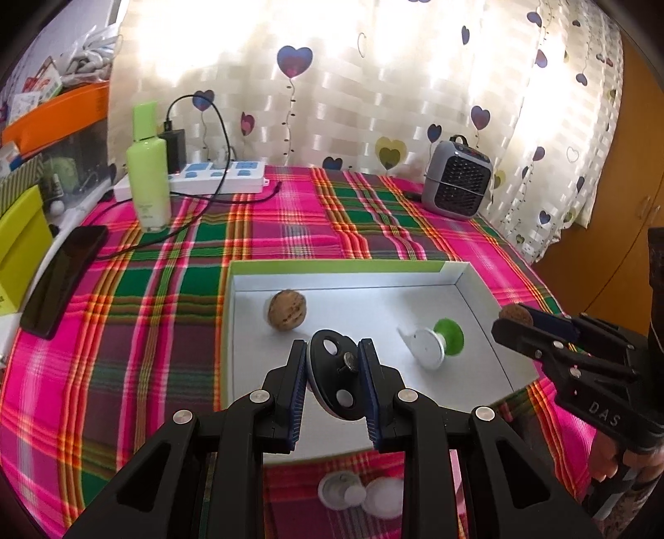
Find how much deeper the curtain @ 373,83 is than the white tray @ 345,268 in this image. Reply in plain English. It's 16.8 cm deeper.
Find how much deeper pixel 187,225 is than pixel 295,332 in this image. Reply in plain English. It's 7.1 cm deeper.
Find how much deeper pixel 197,123 is than pixel 167,133 in this image. Reply in plain English. It's 10.9 cm deeper.
Find how much deeper pixel 435,218 is than pixel 130,287 in this image. Reply in plain English. It's 21.3 cm deeper.
Camera distance of pixel 520,375? Reply in plain English. The camera is 17.5 cm from pixel 520,375.
how far away is the curtain @ 373,83 from the white tray @ 345,268
Reply in plain English. I'd say 42.2 cm.
